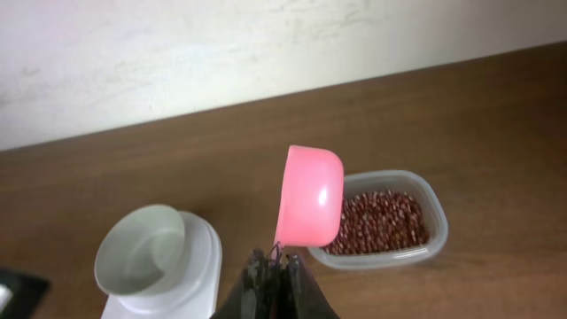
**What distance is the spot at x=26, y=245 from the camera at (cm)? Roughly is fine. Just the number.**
51

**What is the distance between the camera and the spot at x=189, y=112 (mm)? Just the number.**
677

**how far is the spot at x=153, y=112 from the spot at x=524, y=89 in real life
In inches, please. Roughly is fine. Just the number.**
30

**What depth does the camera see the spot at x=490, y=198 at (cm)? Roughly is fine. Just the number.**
40

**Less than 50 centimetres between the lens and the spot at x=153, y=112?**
no

